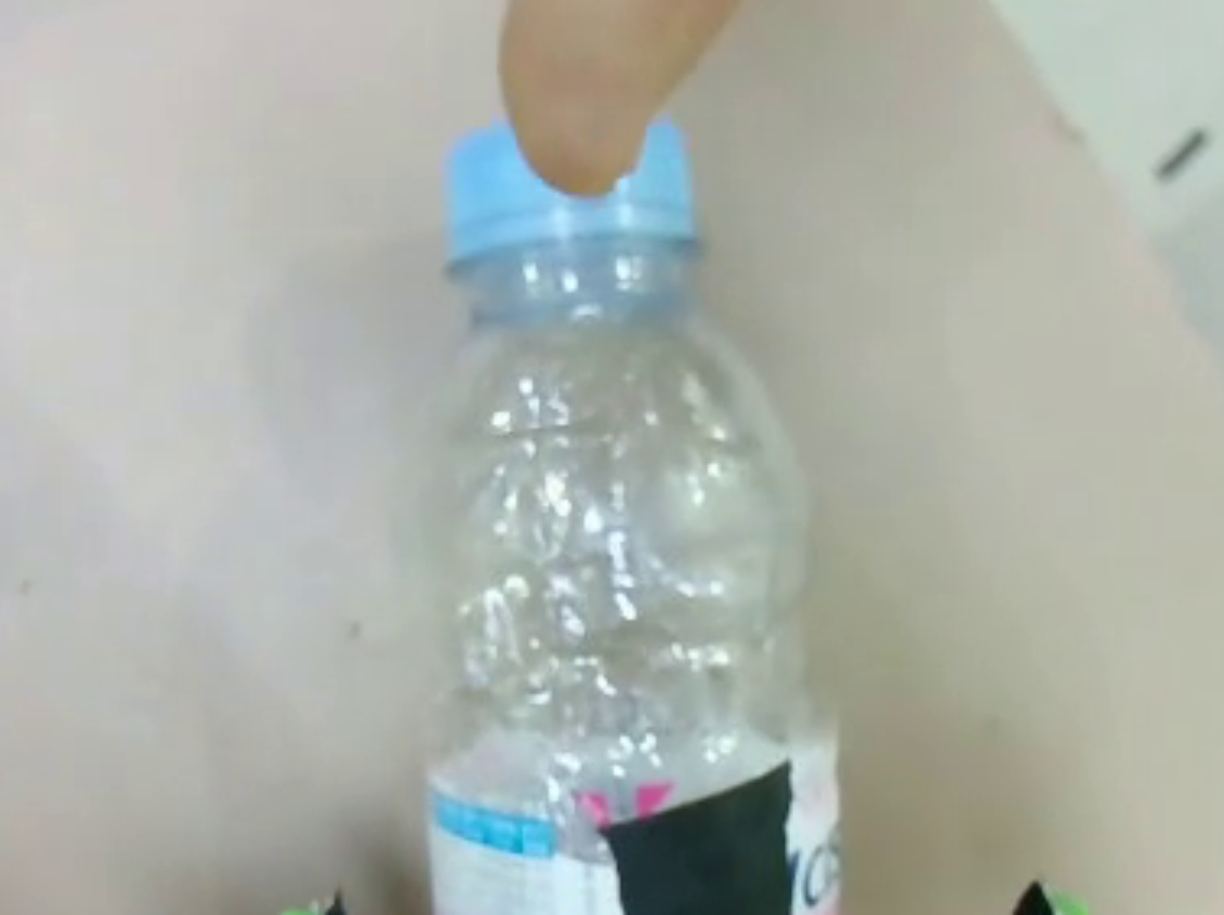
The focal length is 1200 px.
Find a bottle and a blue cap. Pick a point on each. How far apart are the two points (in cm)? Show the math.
Bottle: at (634, 796), depth ≈ 13.0 cm
Blue cap: at (504, 206), depth ≈ 13.5 cm
Offset across the image ≈ 6.9 cm
Depth offset = 13.5 - 13.0 = 0.5 cm
Distance = sqrt(offset across the image^2 + depth offset^2) = sqrt(6.9^2 + 0.5^2) = 6.9 cm
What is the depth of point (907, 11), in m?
0.172
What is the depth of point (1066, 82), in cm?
104.6
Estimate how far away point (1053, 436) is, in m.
0.185
